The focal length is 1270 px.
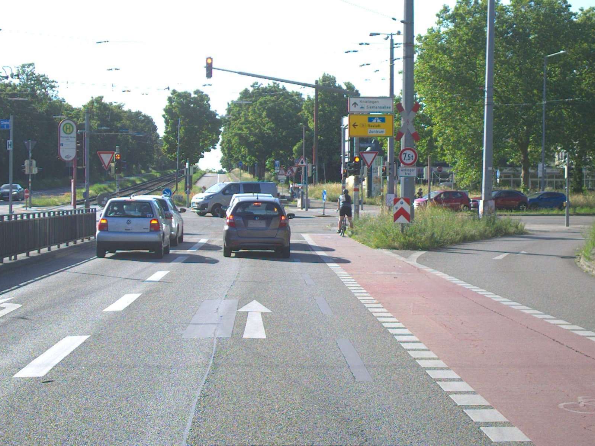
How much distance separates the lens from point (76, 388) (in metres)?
10.1

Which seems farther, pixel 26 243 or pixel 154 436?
pixel 26 243

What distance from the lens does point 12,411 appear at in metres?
9.01

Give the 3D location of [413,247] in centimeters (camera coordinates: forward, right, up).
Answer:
(3766, 342, -71)

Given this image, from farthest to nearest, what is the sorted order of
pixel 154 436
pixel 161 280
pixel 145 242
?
1. pixel 145 242
2. pixel 161 280
3. pixel 154 436

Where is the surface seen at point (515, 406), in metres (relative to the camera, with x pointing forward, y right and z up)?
(9.66, 1.65, -1.38)

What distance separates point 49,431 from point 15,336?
5579 millimetres

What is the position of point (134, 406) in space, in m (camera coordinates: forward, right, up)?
(9.43, -1.21, -1.35)

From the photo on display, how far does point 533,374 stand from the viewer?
450 inches

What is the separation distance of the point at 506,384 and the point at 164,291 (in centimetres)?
1006

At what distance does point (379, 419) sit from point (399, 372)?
2.48 metres

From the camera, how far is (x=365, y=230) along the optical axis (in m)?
44.8

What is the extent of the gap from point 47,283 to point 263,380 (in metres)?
11.4

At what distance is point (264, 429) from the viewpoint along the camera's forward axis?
849 centimetres

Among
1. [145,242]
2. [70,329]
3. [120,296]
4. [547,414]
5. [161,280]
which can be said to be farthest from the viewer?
[145,242]

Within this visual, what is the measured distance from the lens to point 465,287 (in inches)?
887

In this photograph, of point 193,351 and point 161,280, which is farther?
point 161,280

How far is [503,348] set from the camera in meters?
13.4

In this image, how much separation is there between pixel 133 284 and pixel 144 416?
1300 cm

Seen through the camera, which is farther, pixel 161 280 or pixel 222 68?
pixel 222 68

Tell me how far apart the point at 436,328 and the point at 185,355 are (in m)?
3.99

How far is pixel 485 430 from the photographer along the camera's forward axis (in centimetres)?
868

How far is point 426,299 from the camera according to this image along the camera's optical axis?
65.0 ft
